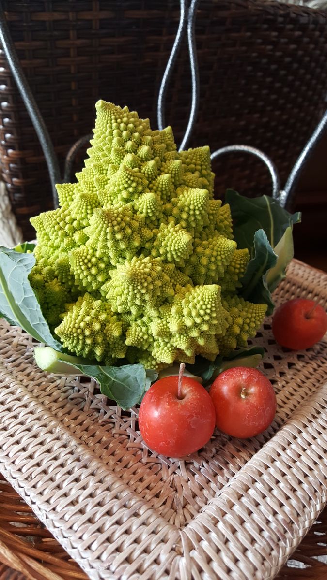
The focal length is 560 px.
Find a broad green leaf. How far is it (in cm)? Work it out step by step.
Location: (259, 272)
Edges: (256, 303), (262, 229)
Size in pixels = √((262 − 256)² + (303 − 229)²) = 74 px
Actual size ≈ 4.7 cm
Depth = focal length × actual size / size in pixels = 560 × 4.7 / 74 = 35.6 cm
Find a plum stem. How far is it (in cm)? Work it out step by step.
Location: (179, 379)
Edges: (179, 398), (182, 362)
Size in pixels = √((182 − 179)² + (398 − 362)²) = 36 px
Actual size ≈ 1.9 cm
Depth = focal length × actual size / size in pixels = 560 × 1.9 / 36 = 29.6 cm
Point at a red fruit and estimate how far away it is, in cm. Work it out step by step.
Location: (176, 417)
Edges: (170, 456), (183, 376)
Size in pixels = √((183 − 170)² + (456 − 376)²) = 81 px
Actual size ≈ 4.3 cm
Depth = focal length × actual size / size in pixels = 560 × 4.3 / 81 = 29.7 cm
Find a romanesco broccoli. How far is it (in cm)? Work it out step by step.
Location: (141, 253)
Edges: (101, 102), (169, 362)
Size in pixels = √((169 − 101)² + (362 − 102)²) = 269 px
Actual size ≈ 15.9 cm
Depth = focal length × actual size / size in pixels = 560 × 15.9 / 269 = 33.1 cm
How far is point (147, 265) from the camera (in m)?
0.32
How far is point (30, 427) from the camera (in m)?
0.30
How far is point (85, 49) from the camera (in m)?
0.47
